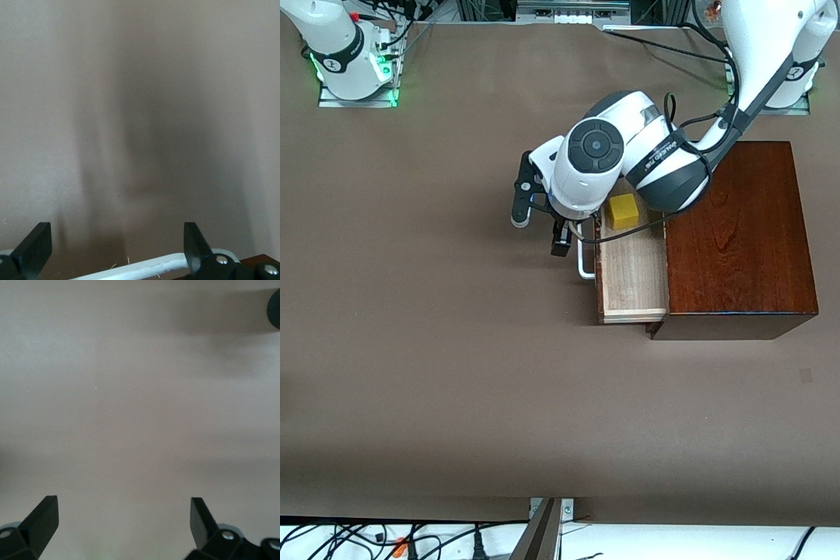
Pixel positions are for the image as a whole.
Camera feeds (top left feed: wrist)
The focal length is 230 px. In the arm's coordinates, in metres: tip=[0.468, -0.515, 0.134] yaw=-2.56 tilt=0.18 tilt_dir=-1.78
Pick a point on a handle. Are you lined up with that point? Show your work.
Handle: pixel (136, 269)
Spot straight below the gripper: (111, 193)
Offset right in the image ~ 0.013 m
Offset up in the image ~ -0.033 m
Image right, in the arm's axes = (cos(yaw), sin(yaw)) = (cos(-2.56), sin(-2.56)) = (-0.836, -0.549)
Image up, in the arm's axes = (-sin(yaw), cos(yaw)) = (0.549, -0.836)
Move = offset right * image right + offset up * image up = 0.013 * (-0.836, -0.549) + (-0.033) * (0.549, -0.836) = (-0.029, 0.020) m
Goal = tip + move = (0.468, -0.515) + (-0.029, 0.020) = (0.439, -0.495) m
Length of the move = sqrt((-0.029)**2 + 0.020**2) = 0.035 m
Lined up (within 0.02 m)? 0.035 >= 0.02, so no
